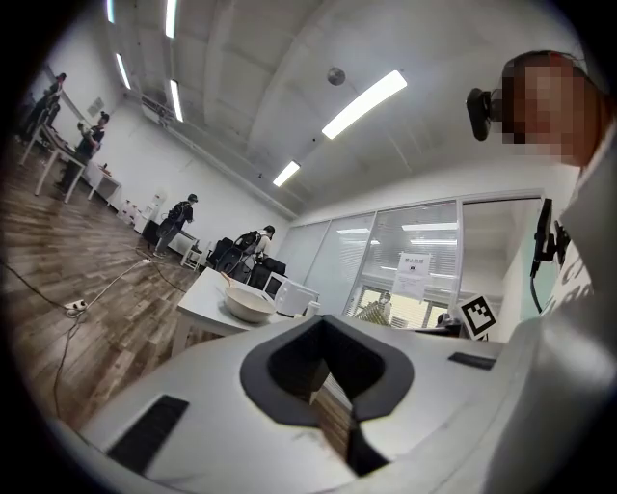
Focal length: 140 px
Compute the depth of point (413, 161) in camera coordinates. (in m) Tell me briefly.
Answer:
Around 2.04 metres.
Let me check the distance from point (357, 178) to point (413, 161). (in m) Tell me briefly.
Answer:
The distance is about 1.34 metres.
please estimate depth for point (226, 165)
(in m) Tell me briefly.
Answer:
Estimated at 3.38 metres.
